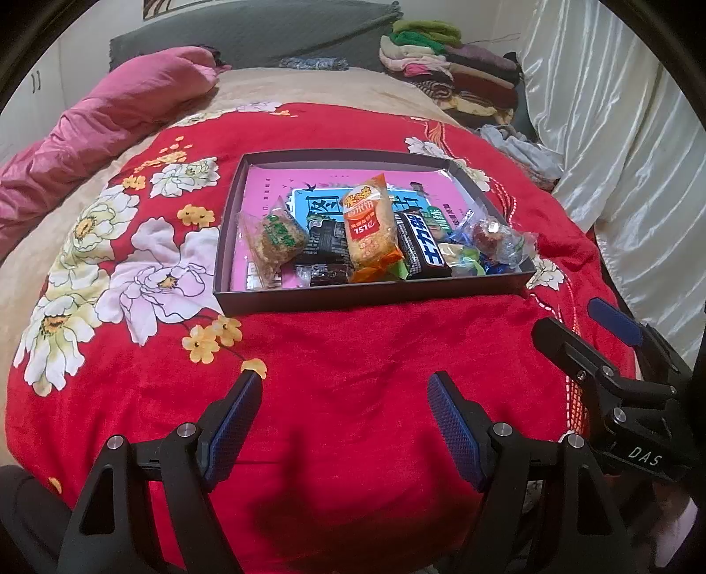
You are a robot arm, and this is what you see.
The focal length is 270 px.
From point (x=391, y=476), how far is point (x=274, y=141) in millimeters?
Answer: 473mm.
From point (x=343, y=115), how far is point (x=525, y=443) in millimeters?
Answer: 642mm.
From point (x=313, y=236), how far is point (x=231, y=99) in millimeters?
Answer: 771mm.
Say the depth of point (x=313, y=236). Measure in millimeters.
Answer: 220mm.
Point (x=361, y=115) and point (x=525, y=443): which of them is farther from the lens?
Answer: Point (x=361, y=115).
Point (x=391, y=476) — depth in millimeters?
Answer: 149mm.
